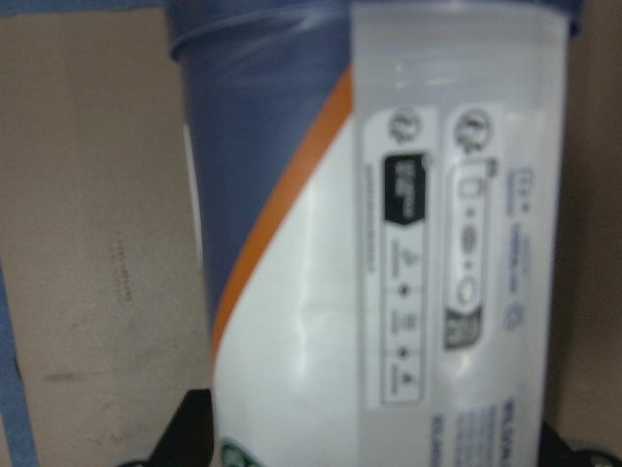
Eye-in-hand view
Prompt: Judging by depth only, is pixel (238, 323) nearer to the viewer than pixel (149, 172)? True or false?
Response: True

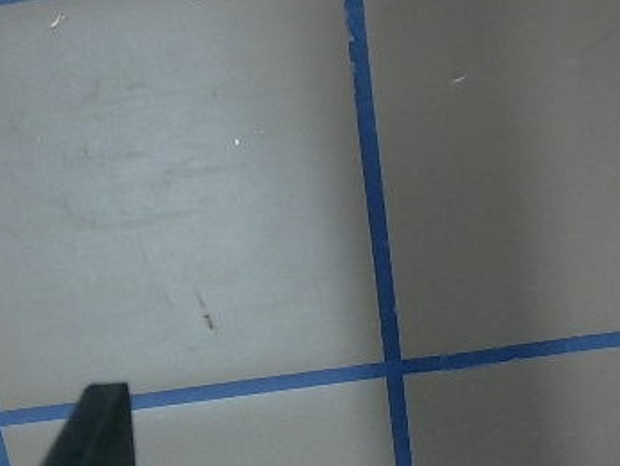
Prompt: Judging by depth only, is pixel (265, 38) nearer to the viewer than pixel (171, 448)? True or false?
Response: True

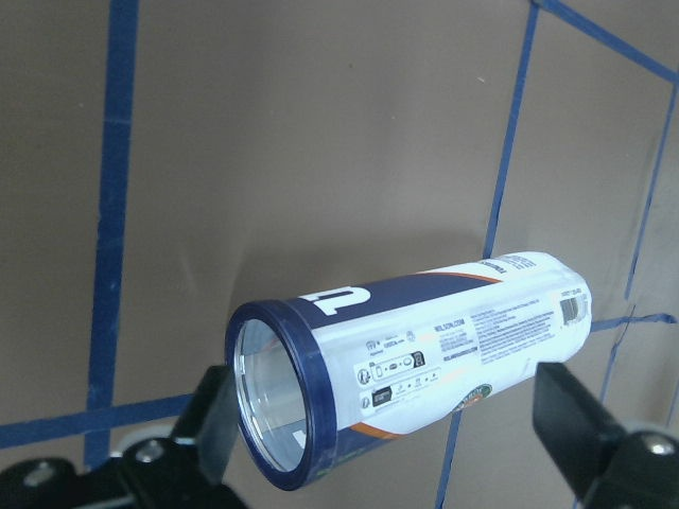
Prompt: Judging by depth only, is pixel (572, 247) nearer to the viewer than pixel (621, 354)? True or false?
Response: True

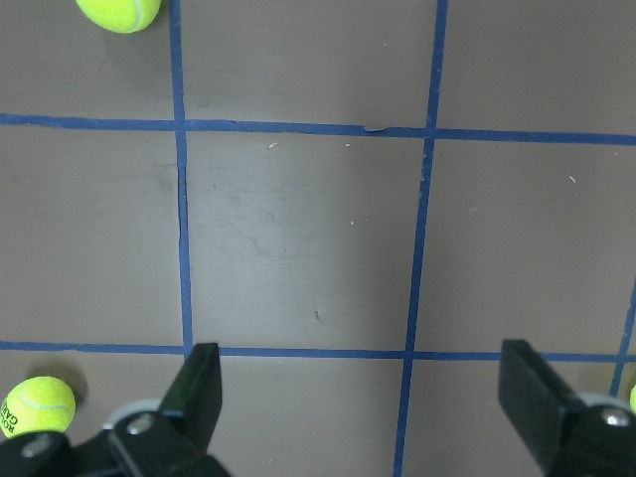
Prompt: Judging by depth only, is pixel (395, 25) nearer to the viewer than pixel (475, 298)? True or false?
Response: True

